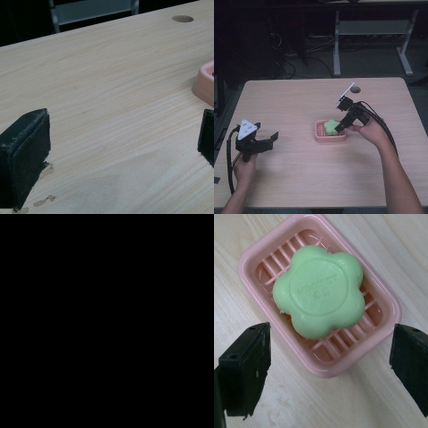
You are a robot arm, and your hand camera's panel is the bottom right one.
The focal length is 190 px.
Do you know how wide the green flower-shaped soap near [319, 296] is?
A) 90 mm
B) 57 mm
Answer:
B
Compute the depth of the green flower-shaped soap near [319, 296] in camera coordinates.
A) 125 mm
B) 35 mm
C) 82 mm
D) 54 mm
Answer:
A
